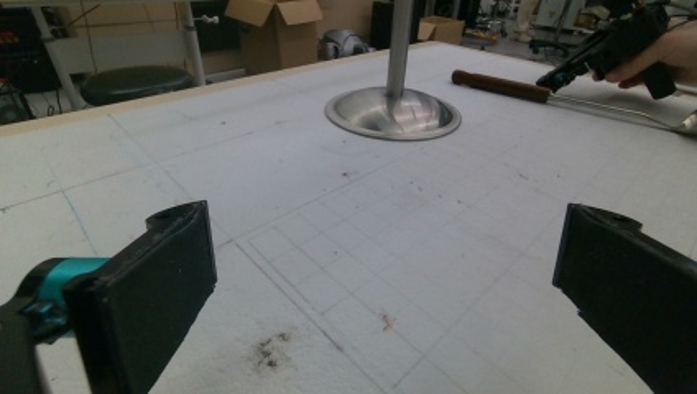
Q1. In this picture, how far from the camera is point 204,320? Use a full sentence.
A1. In camera coordinates, point 204,320 has a depth of 17.0 cm.

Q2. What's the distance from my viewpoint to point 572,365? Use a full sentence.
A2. Measured from the camera, point 572,365 is 16.0 cm away.

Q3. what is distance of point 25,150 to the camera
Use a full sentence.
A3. The distance from the camera to point 25,150 is 30.0 cm.

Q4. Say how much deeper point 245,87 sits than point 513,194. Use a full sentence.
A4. Seen from the camera, point 245,87 lies further off than point 513,194 by about 18.2 cm.

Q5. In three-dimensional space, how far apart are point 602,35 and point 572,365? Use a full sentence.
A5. Between point 602,35 and point 572,365, the distance is 43.6 cm.

